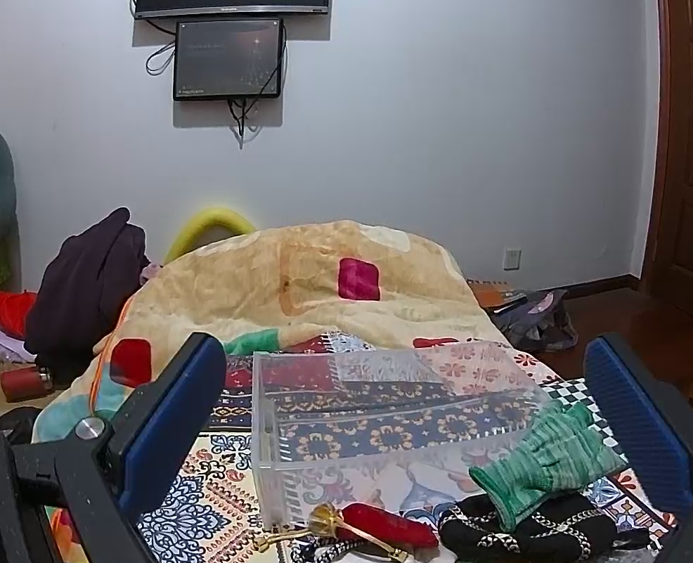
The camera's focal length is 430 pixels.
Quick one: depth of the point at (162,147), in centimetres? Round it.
Close to 146 centimetres.
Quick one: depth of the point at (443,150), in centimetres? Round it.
That's 166 centimetres.
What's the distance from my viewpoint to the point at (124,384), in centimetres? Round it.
It's roughly 64 centimetres from the lens.
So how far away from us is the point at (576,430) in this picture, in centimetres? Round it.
The point at (576,430) sits about 28 centimetres away.
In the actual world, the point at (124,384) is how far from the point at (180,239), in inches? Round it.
Somewhere around 40 inches.
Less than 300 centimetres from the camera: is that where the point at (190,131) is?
Yep
